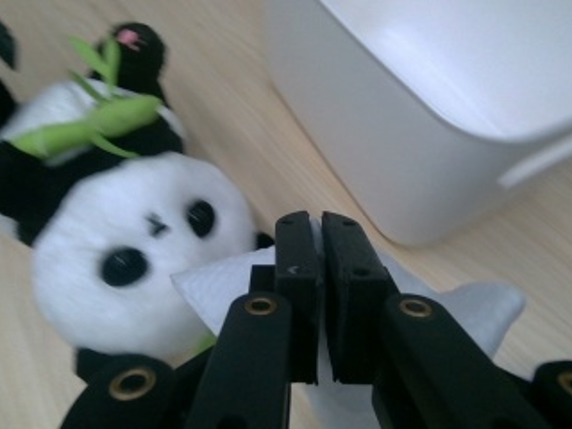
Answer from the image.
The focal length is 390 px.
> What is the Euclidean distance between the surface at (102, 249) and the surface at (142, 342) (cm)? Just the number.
5
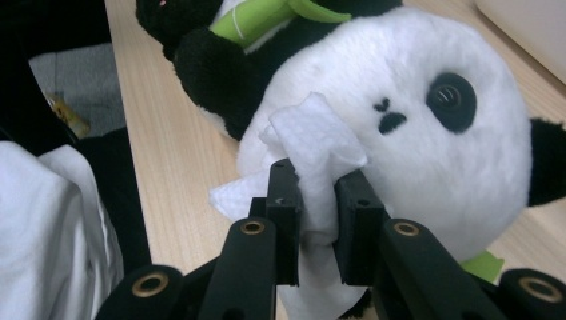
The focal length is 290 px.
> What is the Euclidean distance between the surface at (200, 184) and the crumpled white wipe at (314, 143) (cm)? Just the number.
14
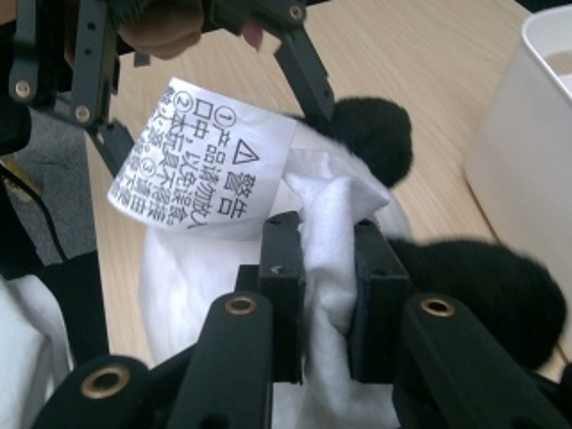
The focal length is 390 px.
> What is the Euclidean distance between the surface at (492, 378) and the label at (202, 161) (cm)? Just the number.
10
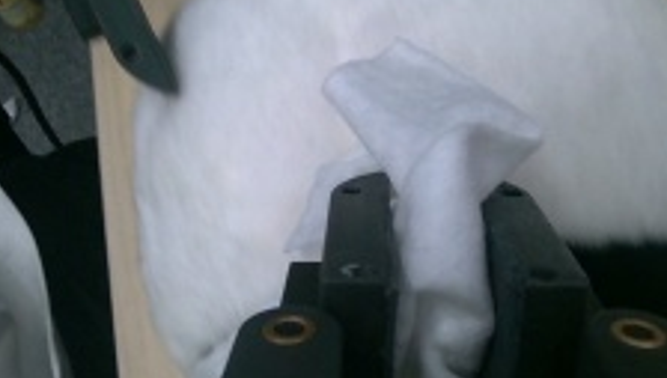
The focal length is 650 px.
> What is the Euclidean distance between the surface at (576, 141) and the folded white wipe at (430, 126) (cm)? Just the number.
4
